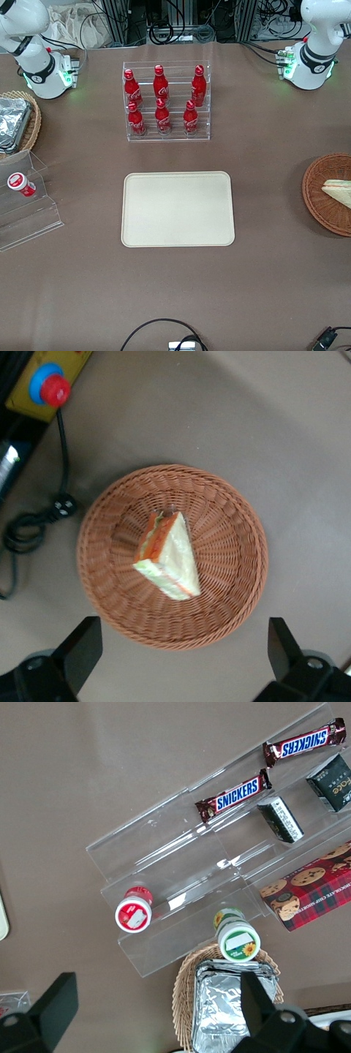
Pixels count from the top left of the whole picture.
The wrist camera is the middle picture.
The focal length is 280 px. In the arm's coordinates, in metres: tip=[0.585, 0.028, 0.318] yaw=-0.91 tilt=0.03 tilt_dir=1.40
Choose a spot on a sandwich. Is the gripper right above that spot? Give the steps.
Sandwich: at (169, 555)
Spot straight below the gripper: (203, 535)
Error right in the picture ≈ -0.042 m
Error up in the picture ≈ -0.012 m
Picture right, in the arm's axes = (cos(yaw), sin(yaw)) = (cos(-0.91), sin(-0.91)) = (0.614, -0.790)
Picture up, in the arm's axes = (-sin(yaw), cos(yaw)) = (0.790, 0.614)
Move = error right * picture right + error up * picture up = -0.042 * (0.614, -0.790) + (-0.012) * (0.790, 0.614) = (-0.035, 0.026) m
Goal = tip + move = (0.585, 0.028) + (-0.035, 0.026) = (0.550, 0.054) m
Distance to move = sqrt((-0.035)^2 + 0.026^2) = 0.044 m
Lined up (within 0.02 m)? 0.044 >= 0.02, so no
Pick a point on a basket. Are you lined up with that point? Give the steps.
Basket: at (232, 593)
Spot straight below the gripper: (203, 535)
Error right in the picture ≈ 0.049 m
Error up in the picture ≈ -0.100 m
Picture right, in the arm's axes = (cos(yaw), sin(yaw)) = (cos(-0.91), sin(-0.91)) = (0.614, -0.790)
Picture up, in the arm's axes = (-sin(yaw), cos(yaw)) = (0.790, 0.614)
Move = error right * picture right + error up * picture up = 0.049 * (0.614, -0.790) + (-0.100) * (0.790, 0.614) = (-0.049, -0.100) m
Goal = tip + move = (0.585, 0.028) + (-0.049, -0.100) = (0.536, -0.072) m
Distance to move = sqrt((-0.049)^2 + (-0.100)^2) = 0.111 m
Lined up (within 0.02 m)? 0.111 >= 0.02, so no
